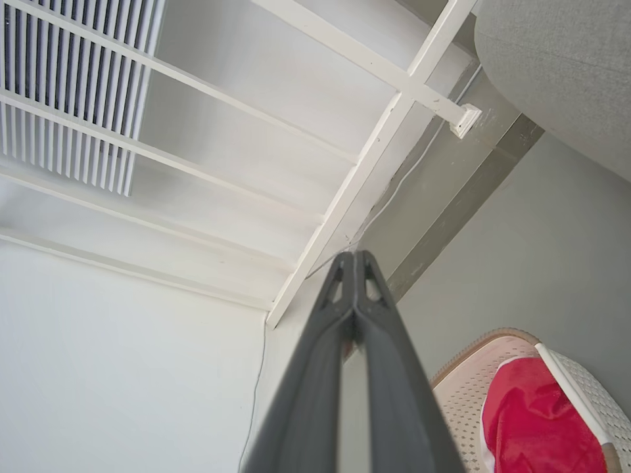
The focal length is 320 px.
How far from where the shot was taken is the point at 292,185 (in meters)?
1.074

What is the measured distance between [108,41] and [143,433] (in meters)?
1.025

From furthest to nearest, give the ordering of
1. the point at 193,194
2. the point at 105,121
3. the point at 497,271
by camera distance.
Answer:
1. the point at 193,194
2. the point at 105,121
3. the point at 497,271

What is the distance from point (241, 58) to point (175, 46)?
0.538ft

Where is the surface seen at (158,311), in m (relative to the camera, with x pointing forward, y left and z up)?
(1.014, 0.475, -0.230)

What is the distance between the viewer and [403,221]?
85.0cm

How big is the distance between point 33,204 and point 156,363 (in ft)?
1.858

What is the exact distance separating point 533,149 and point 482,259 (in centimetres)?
24.4

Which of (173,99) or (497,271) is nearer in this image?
(497,271)

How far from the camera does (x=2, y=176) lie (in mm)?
805

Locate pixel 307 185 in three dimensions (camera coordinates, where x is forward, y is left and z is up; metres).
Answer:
(1.075, 0.024, 0.168)

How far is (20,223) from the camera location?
91.3 centimetres

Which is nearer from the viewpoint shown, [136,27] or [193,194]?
[136,27]

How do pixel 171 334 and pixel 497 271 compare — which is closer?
pixel 497 271

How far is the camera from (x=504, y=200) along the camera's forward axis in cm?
64.1

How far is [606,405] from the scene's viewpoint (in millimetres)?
314

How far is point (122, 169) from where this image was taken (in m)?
0.818

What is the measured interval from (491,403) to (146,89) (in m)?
0.843

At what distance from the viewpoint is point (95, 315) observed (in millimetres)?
958

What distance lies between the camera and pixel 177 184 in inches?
41.76

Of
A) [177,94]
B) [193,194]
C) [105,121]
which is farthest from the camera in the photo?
[193,194]

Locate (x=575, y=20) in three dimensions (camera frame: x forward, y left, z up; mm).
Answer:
(218, -195, 163)

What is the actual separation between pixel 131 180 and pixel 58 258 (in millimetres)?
336
